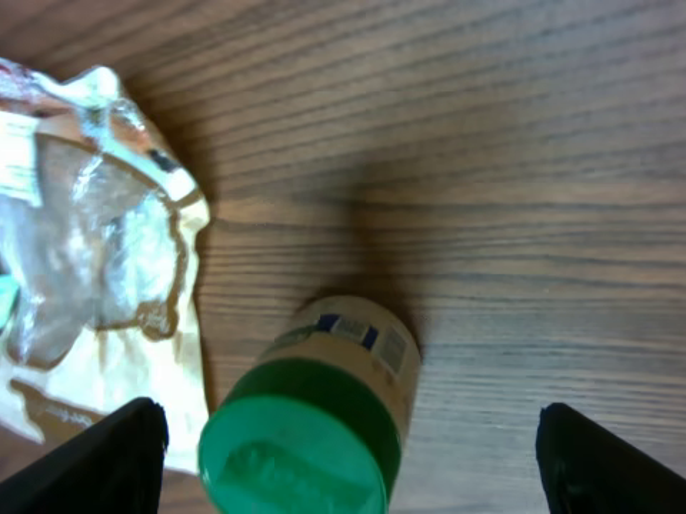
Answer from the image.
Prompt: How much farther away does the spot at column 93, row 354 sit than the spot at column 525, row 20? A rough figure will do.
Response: 6 centimetres

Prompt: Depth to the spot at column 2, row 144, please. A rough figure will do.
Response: 21 centimetres

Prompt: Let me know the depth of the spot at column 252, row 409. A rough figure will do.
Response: 14 centimetres

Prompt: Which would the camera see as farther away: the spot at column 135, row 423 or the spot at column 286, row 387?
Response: the spot at column 286, row 387

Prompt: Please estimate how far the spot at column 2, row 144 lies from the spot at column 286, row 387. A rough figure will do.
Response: 17 centimetres

